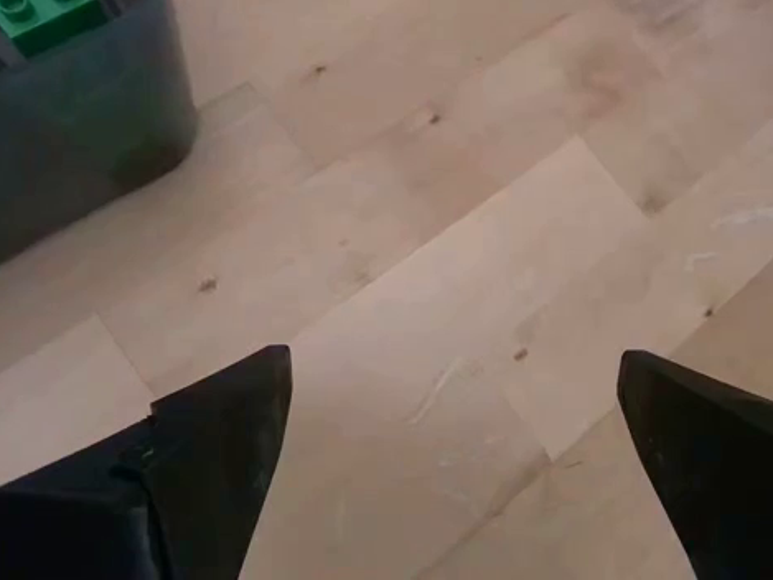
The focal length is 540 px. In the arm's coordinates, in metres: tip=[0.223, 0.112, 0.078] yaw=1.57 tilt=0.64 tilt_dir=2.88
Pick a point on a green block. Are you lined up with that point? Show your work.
Green block: at (43, 14)
Going straight down, the gripper lands at: (392, 406)
Gap right in the image ≈ -0.124 m
Gap up in the image ≈ 0.128 m
Image right, in the arm's axes = (cos(yaw), sin(yaw)) = (cos(1.57), sin(1.57)) = (0.001, 1.000)
Image up, in the arm's axes = (-sin(yaw), cos(yaw)) = (-1.000, 0.001)
Move = gap right × image right + gap up × image up = -0.124 × (0.001, 1.000) + 0.128 × (-1.000, 0.001) = (-0.128, -0.124) m
Target = tip + move = (0.223, 0.112) + (-0.128, -0.124) = (0.095, -0.012) m
Distance to move = √((-0.128)² + (-0.124)²) = 0.178 m
Lined up (within 0.02 m)? 0.178 ≥ 0.02, so no
